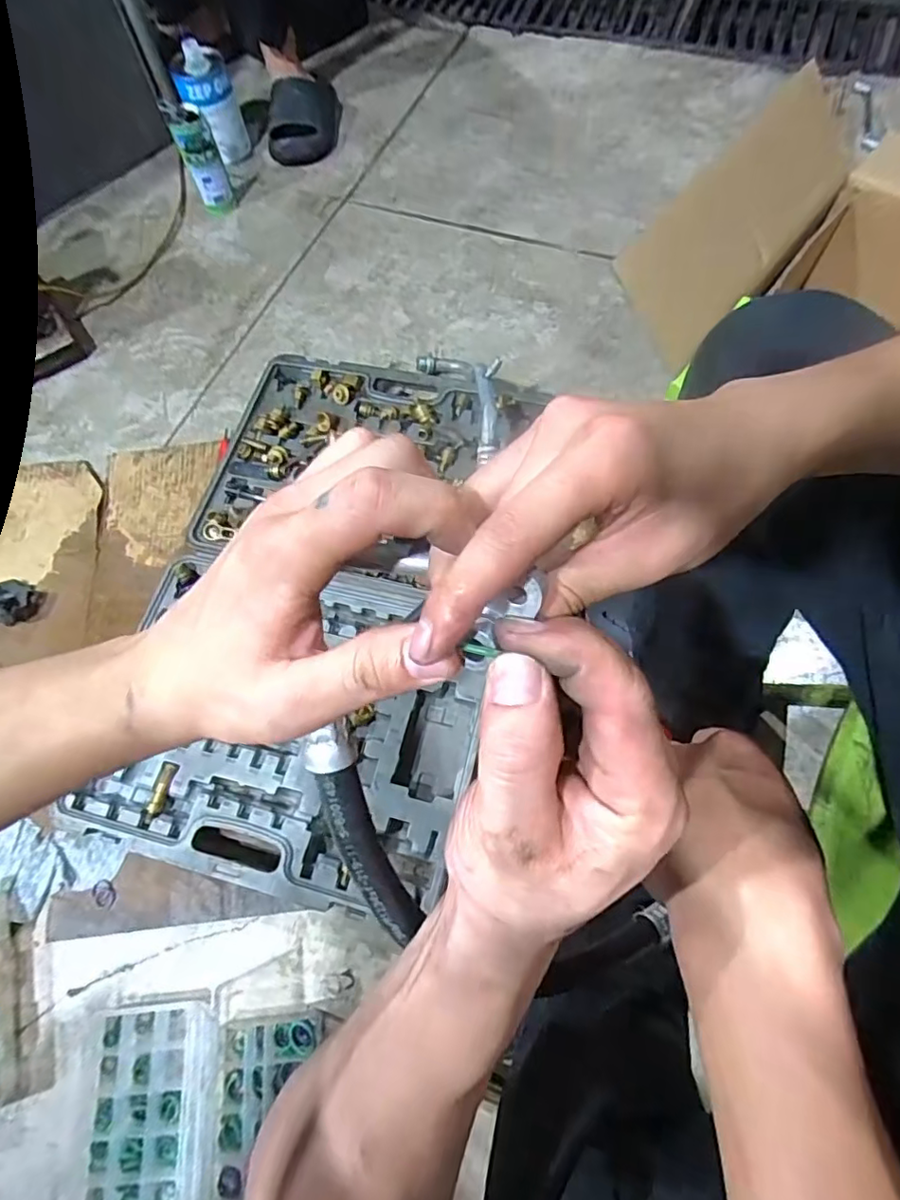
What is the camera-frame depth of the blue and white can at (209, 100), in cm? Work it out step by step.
Opposite edges: (184, 38), (237, 165)
Actual span across the view ≈ 26.5 cm
Span in pixels = √((237 - 184)² + (165 - 38)²) = 138 px
Focal length ≈ 580 px
Distance from the camera = focal length · actual span / span in pixels = 580 · 26.5 / 138 = 111.4 cm
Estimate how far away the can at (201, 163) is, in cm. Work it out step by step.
Opposite edges: (178, 104), (224, 212)
Actual span across the view ≈ 21.4 cm
Span in pixels = √((224 - 178)² + (212 - 104)²) = 117 px
Distance from the camera = focal length · actual span / span in pixels = 580 · 21.4 / 117 = 106.1 cm
